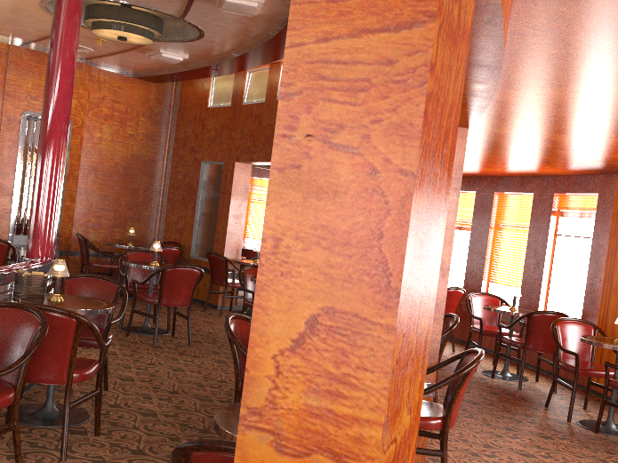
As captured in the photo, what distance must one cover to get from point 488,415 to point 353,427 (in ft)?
17.5

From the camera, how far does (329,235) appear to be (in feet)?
4.48

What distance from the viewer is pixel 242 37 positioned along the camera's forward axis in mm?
8361

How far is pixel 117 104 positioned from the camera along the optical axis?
11691 millimetres

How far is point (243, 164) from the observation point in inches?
432

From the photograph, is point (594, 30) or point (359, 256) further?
point (594, 30)

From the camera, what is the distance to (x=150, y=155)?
1223 centimetres

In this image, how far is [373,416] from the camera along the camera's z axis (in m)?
1.33

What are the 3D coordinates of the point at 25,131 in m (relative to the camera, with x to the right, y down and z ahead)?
(-3.80, -1.34, 10.72)

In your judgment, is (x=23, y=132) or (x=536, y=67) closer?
(x=536, y=67)

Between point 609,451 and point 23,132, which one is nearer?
point 609,451

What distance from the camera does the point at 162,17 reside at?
8.84 meters

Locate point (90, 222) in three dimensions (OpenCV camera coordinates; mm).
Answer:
(-3167, -126, 11542)

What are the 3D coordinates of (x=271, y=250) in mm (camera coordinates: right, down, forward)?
(-66, 33, 1404)

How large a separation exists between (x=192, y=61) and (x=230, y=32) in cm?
210

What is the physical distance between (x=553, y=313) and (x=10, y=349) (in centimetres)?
533

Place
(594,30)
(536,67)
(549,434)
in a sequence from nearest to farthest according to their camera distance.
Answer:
(594,30), (536,67), (549,434)

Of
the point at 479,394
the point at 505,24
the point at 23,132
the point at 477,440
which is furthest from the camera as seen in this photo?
the point at 23,132

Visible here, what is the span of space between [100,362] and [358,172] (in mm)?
3567

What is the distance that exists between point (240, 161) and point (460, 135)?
21.1ft

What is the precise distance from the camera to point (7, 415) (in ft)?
15.0

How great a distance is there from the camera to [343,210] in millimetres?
1358

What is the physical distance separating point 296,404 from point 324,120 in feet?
1.64
